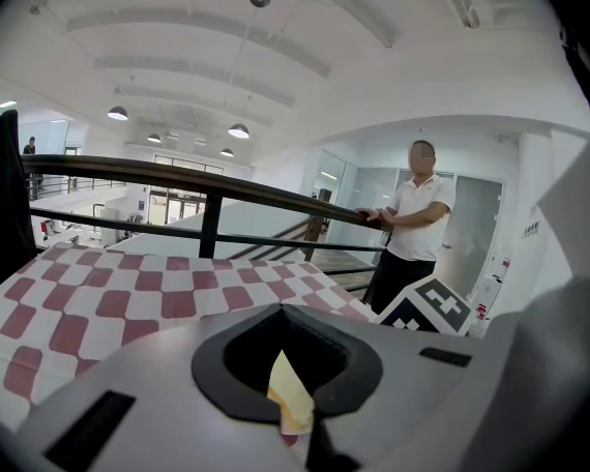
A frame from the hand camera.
**Question:** How far back from the lens is the point at (409, 202)?
(1) 0.86 meters (2) 0.44 meters
**Answer:** (1)

**Question:** What's the depth to the point at (273, 288)?
(1) 0.43 meters (2) 0.25 meters
**Answer:** (1)

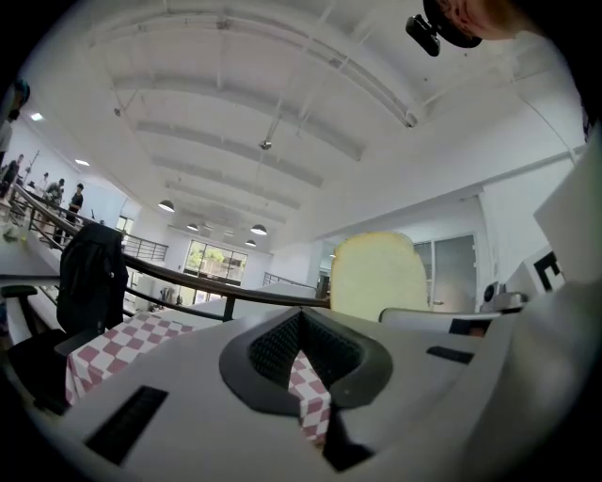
**Question:** How far back from the lens is the point at (337, 207)?
(1) 2.67 meters (2) 1.39 meters
**Answer:** (1)

**Question:** What's the depth to the point at (193, 240)?
(1) 5.56 meters (2) 2.80 meters
**Answer:** (1)

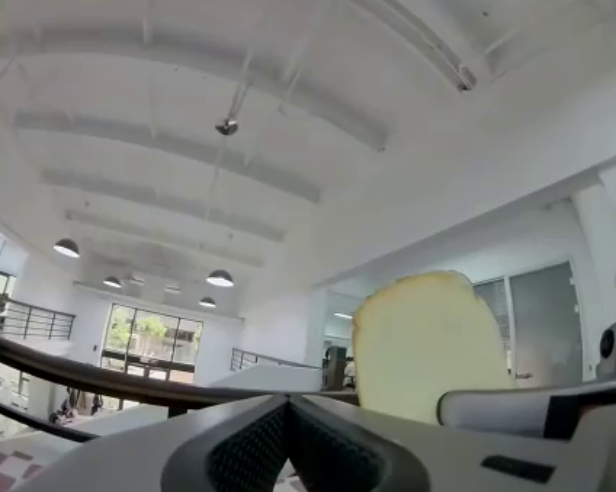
**Question:** How far back from the lens is the point at (172, 436)?
(1) 0.09 meters (2) 0.05 meters
**Answer:** (2)

**Question:** What's the depth to the point at (164, 176)?
(1) 3.14 meters (2) 0.67 meters (3) 1.45 meters
**Answer:** (1)

